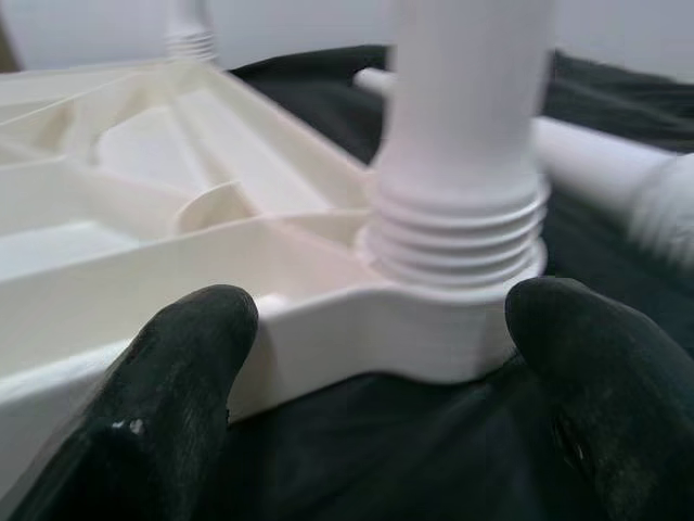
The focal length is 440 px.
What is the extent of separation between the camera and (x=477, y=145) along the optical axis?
0.101 meters

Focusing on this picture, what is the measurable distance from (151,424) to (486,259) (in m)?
0.082

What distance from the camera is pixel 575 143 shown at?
0.205 m

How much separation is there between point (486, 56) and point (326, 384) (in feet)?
0.310

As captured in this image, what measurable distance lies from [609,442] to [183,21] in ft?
1.728

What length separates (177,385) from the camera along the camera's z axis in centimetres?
6.4

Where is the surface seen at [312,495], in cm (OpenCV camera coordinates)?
(-0.8, 5.7, 10.3)

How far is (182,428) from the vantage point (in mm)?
62

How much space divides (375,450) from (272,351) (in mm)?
37

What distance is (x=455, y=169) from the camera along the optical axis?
4.07 inches

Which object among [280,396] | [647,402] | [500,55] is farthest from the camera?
[280,396]

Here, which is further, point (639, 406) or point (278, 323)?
point (278, 323)

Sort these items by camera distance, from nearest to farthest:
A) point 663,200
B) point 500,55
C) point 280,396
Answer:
point 500,55, point 280,396, point 663,200

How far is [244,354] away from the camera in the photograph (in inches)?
3.51

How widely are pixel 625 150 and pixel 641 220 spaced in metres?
0.032

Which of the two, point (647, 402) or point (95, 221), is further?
point (95, 221)

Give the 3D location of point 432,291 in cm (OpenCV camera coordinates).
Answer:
(2.1, 1.0, 11.2)

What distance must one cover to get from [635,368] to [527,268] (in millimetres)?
55

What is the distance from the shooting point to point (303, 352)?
0.385 ft

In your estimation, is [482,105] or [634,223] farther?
[634,223]

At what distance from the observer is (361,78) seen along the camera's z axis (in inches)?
17.41

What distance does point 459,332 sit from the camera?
0.383 ft

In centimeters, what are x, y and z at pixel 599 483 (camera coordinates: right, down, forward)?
(3.9, 3.6, 6.8)
